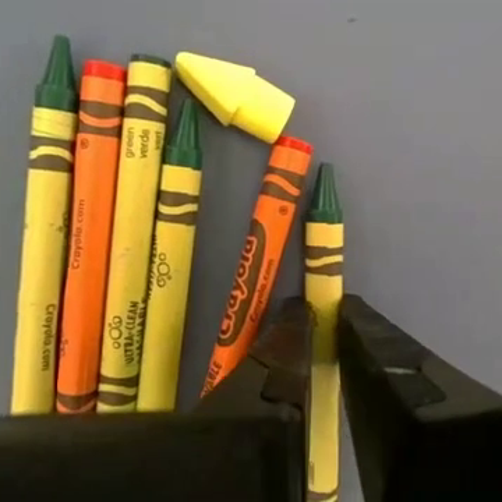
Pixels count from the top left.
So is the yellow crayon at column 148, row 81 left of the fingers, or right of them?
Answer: Confirmed: left.
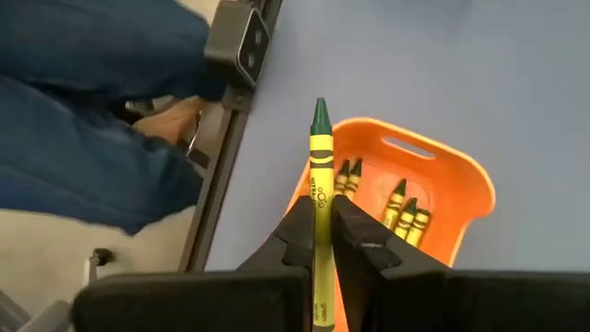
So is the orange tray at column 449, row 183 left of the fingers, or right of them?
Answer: Confirmed: right.
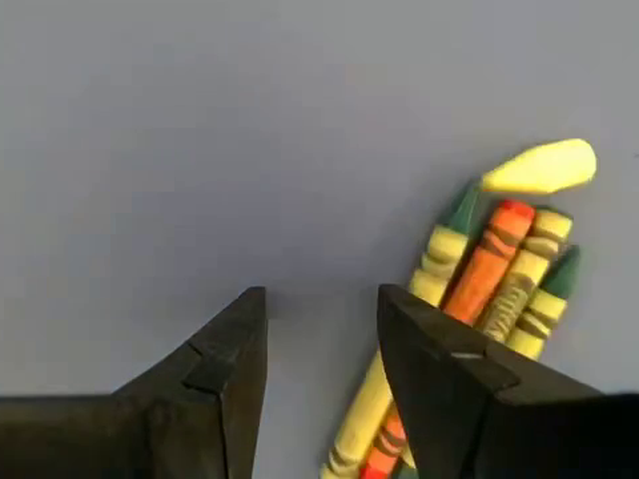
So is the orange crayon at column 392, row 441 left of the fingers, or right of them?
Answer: Confirmed: right.
